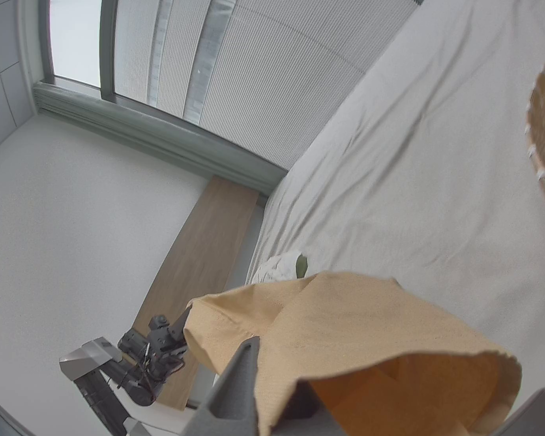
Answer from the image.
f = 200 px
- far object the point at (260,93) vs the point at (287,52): the point at (260,93)
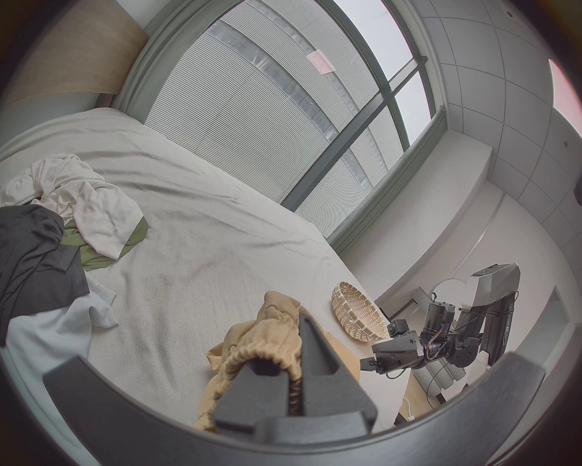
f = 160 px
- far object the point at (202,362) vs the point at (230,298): the point at (230,298)
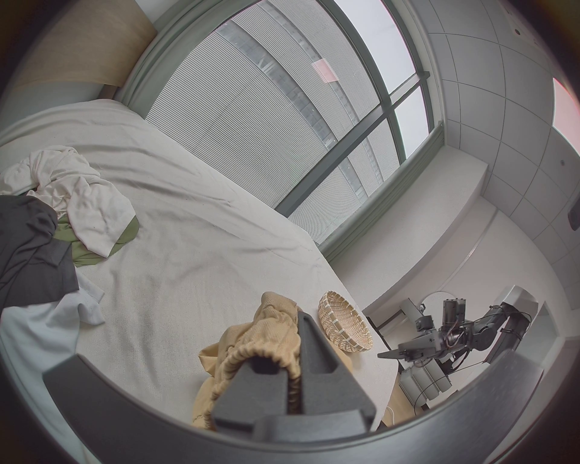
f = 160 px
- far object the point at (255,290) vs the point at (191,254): the point at (255,290)
